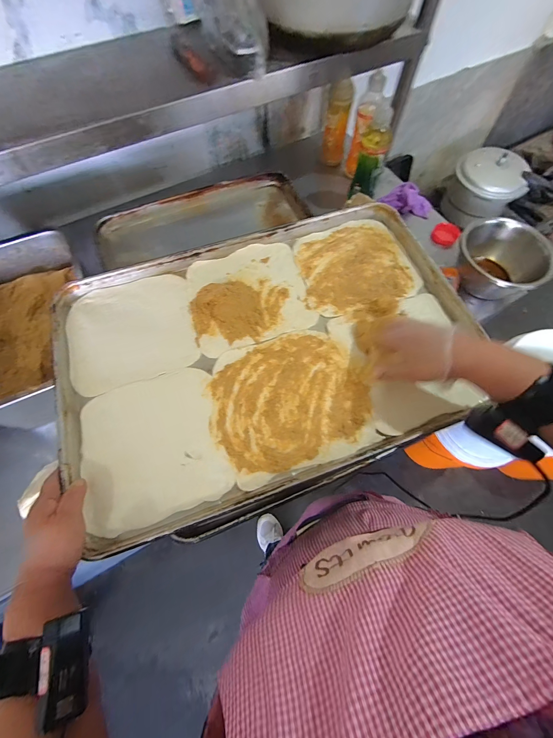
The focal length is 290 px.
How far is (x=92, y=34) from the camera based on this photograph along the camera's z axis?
1.912 feet

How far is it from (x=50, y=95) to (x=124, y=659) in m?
1.605

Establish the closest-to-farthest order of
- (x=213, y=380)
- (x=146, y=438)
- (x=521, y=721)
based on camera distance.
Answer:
(x=521, y=721) → (x=146, y=438) → (x=213, y=380)

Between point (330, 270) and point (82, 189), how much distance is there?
0.758 m

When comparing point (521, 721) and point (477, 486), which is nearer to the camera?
point (521, 721)

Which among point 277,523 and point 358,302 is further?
point 277,523

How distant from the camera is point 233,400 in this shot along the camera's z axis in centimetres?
41.4

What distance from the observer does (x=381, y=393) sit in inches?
17.79

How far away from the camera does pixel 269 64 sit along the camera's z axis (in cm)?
54.9

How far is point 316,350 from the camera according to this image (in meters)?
0.441

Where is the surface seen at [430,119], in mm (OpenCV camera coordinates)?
(655, -1061, 1241)

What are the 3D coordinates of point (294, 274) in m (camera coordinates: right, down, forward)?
(0.030, -0.163, 0.503)

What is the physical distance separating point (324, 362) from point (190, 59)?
0.596 metres

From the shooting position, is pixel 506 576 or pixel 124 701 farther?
pixel 124 701

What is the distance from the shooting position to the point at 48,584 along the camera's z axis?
0.926 feet

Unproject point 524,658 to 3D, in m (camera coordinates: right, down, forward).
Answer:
(0.136, 0.158, 0.160)

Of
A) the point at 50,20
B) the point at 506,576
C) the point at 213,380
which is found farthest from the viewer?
the point at 50,20

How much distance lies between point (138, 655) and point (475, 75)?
2.501 meters

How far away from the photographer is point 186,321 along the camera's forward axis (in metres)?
0.469

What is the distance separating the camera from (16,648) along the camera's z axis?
25.6 centimetres

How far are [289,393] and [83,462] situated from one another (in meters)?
0.284

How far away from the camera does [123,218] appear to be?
58.7cm

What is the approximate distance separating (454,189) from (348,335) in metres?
1.285
